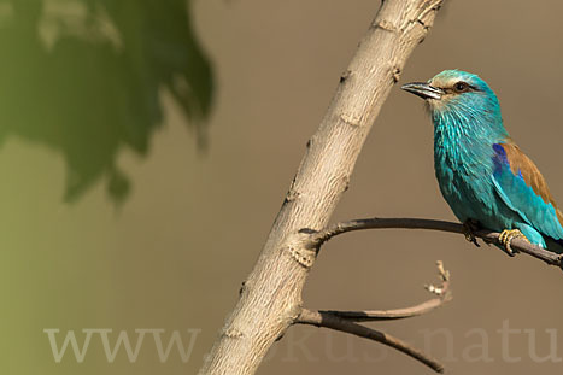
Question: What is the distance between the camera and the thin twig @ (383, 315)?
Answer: 36.9 inches from the camera.

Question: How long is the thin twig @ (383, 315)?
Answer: Around 4.8 inches long.

